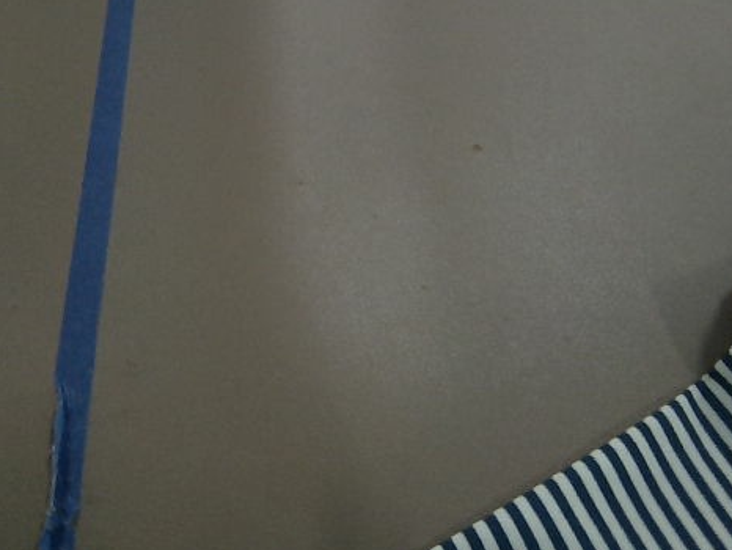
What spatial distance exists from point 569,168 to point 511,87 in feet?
0.13

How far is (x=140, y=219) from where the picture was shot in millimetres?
216

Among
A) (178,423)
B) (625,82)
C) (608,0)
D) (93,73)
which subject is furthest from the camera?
(608,0)

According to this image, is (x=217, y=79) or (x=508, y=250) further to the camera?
(x=217, y=79)

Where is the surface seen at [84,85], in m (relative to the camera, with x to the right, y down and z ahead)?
(-0.094, -0.063, 0.239)

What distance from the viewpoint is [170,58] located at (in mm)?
249

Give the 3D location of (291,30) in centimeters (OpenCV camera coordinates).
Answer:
(-2.7, -8.8, 26.3)

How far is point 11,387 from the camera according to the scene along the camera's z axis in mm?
186

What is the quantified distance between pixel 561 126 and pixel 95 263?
0.16 metres

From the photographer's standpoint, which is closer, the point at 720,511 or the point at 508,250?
the point at 720,511

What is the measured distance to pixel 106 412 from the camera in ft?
0.61

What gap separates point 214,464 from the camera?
182 mm

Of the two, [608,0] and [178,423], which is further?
[608,0]

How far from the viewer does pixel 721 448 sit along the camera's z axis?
20.1cm

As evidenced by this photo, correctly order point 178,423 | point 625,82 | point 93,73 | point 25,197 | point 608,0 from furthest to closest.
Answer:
1. point 608,0
2. point 625,82
3. point 93,73
4. point 25,197
5. point 178,423

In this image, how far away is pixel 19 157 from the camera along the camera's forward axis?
22.2 centimetres

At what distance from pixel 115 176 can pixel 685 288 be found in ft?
0.58

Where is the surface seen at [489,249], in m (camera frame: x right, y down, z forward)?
(0.037, -0.008, 0.225)

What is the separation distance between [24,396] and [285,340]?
7.0 centimetres

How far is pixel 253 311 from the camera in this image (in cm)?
20.5

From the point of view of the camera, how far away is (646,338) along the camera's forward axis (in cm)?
21.6

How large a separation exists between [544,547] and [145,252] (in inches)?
5.27

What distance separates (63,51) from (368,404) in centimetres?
16.1
